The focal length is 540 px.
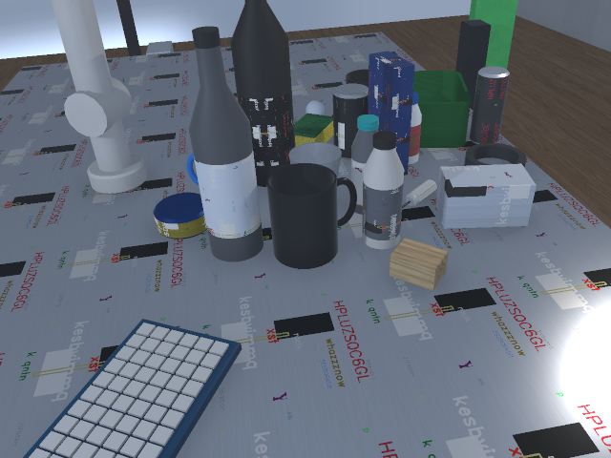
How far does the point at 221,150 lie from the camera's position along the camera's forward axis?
645mm

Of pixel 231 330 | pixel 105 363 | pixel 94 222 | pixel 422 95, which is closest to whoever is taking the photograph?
pixel 105 363

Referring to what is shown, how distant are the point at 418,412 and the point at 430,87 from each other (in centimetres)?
76.9

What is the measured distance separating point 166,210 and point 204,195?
0.419 ft

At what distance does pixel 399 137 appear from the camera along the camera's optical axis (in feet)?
2.865

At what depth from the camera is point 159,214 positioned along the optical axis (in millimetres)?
786

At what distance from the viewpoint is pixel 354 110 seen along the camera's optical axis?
36.15 inches

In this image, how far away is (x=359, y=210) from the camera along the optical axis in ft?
2.695

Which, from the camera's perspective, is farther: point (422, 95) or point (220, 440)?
point (422, 95)

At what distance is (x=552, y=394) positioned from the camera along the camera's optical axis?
53.5 cm

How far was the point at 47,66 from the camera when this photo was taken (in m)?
1.557

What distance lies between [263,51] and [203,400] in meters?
0.497

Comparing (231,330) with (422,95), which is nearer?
(231,330)

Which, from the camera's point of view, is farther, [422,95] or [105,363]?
[422,95]

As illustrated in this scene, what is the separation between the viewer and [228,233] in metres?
0.713

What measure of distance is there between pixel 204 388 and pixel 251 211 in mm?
251

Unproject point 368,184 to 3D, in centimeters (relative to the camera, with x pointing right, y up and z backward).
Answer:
(8.3, 5.8, -70.1)

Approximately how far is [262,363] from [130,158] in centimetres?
50.2

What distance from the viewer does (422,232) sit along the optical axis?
777 mm

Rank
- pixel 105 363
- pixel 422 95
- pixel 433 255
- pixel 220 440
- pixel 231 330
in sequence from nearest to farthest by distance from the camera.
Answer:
1. pixel 220 440
2. pixel 105 363
3. pixel 231 330
4. pixel 433 255
5. pixel 422 95

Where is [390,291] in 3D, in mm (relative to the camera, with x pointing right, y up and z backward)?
(107, -79, -674)

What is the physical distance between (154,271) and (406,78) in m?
0.470

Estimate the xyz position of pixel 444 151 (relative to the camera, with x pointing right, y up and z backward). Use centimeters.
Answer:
(25.6, 14.3, -98.7)
